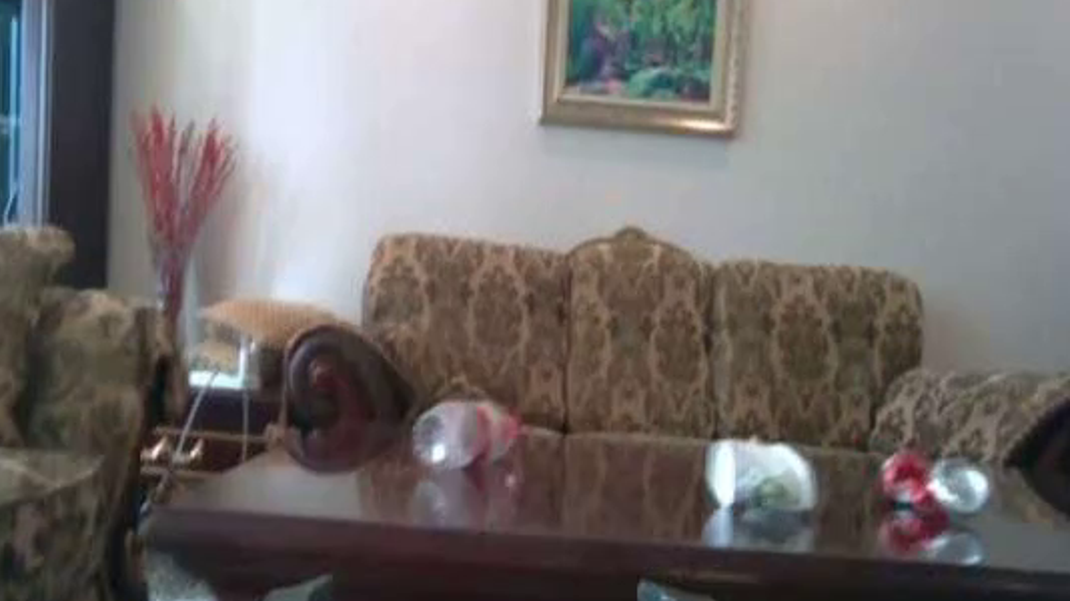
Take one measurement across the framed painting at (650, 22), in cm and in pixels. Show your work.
Physical size ≈ 82.1 cm
Endpoints: (547, 15), (747, 29)
Apparent size = √((747 − 547)² + (29 − 15)²) = 200 px
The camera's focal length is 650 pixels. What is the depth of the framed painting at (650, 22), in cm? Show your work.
Depth = focal length × physical size ÷ apparent size = 650 × 82.1 ÷ 200 = 266.8 cm
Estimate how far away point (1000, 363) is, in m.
2.648
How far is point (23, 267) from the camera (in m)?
1.254
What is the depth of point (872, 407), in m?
2.312
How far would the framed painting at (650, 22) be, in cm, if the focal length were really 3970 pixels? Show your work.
Depth = focal length × physical size ÷ apparent size = 3970 × 82.1 ÷ 200 = 1629.7 cm
